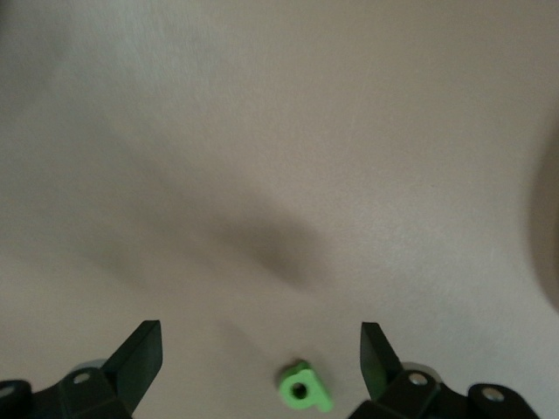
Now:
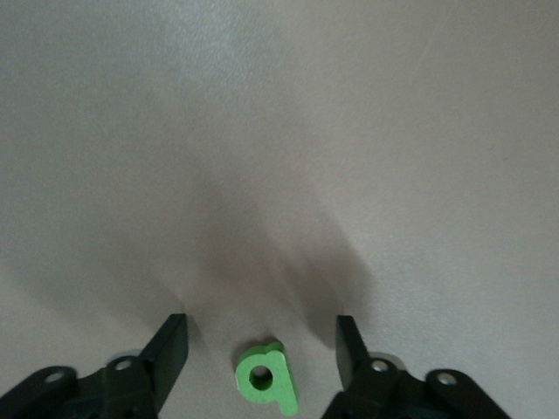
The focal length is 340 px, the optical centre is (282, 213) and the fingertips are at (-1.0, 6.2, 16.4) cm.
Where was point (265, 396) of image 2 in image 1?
[306, 402]
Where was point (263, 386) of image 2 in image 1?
[303, 396]
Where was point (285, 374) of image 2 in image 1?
[316, 384]
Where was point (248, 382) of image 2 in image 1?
[290, 396]
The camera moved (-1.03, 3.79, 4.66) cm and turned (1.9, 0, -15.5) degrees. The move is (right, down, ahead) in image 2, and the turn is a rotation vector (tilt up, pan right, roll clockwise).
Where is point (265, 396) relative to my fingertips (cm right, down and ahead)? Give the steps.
Same point in image 1: (306, 402)
Lens distortion: small, but the point shifts too little to triangulate reliably
Depth by eye ≈ 14.8 cm
Right of the camera = (x - centre x) × depth / focal length = (265 - 282) × 14.8 / 340 = -0.7 cm
Down from the camera = (y - centre y) × depth / focal length = (396 - 213) × 14.8 / 340 = 8.0 cm
From the fingertips = (right, down, depth) - fingertips = (-0.7, 8.0, 14.8) - (-1.0, 6.2, 16.4) = (0.3, 1.8, -1.6) cm
Between the fingers? maybe
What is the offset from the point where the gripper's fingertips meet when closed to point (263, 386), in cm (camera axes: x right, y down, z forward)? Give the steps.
Same point in image 1: (303, 396)
Lens distortion: small, but the point shifts too little to triangulate reliably
Depth by eye ≈ 15.1 cm
Right of the camera = (x - centre x) × depth / focal length = (263 - 282) × 15.1 / 340 = -0.8 cm
Down from the camera = (y - centre y) × depth / focal length = (386 - 213) × 15.1 / 340 = 7.7 cm
From the fingertips = (right, down, depth) - fingertips = (-0.8, 7.7, 15.1) - (-1.0, 6.2, 16.4) = (0.2, 1.5, -1.3) cm
Between the fingers? maybe
